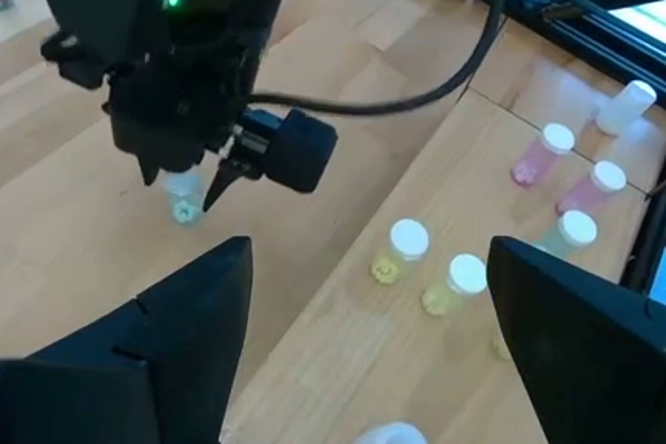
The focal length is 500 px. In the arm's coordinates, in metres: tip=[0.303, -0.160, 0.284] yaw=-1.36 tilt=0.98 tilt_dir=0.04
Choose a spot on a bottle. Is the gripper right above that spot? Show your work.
Bottle: pixel (407, 247)
Going straight down, the gripper lands at: (230, 441)
Error right in the picture ≈ 0.093 m
Error up in the picture ≈ 0.103 m
Picture right, in the arm's axes = (cos(yaw), sin(yaw)) = (cos(-1.36), sin(-1.36)) = (0.209, -0.978)
Picture up, in the arm's axes = (-sin(yaw), cos(yaw)) = (0.978, 0.209)
Move = error right × picture right + error up × picture up = 0.093 × (0.209, -0.978) + 0.103 × (0.978, 0.209) = (0.120, -0.069) m
New position = tip + move = (0.303, -0.160) + (0.120, -0.069) = (0.423, -0.229) m
Length of the move = √(0.120² + (-0.069)²) = 0.138 m
Lined up (within 0.02 m)? 0.138 ≥ 0.02, so no
